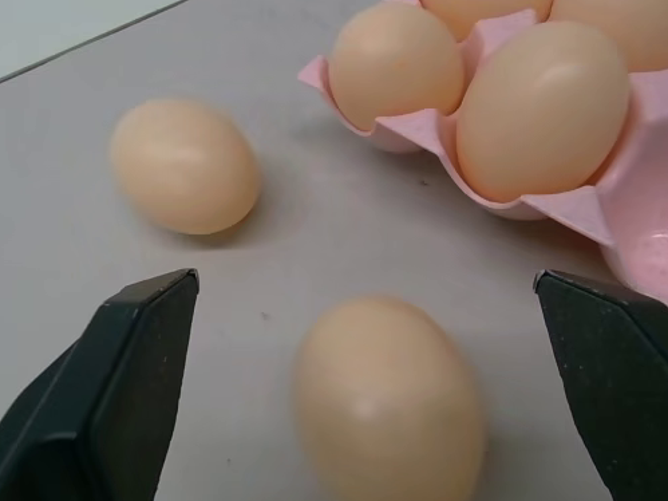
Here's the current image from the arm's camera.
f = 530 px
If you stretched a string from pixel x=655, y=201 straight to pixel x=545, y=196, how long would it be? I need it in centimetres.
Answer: Around 3.4 centimetres.
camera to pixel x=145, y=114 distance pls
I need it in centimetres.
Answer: Around 14.9 centimetres.
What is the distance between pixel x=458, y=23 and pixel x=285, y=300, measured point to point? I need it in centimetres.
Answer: Around 9.9 centimetres.
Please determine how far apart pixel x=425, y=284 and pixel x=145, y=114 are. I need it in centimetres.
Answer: Around 9.2 centimetres.
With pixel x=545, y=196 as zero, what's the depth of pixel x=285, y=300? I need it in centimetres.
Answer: Around 2.8 centimetres.
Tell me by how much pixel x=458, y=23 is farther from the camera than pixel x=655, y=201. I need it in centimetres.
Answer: Around 3.0 centimetres.
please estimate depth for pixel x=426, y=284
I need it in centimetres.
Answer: Around 14.4 centimetres.
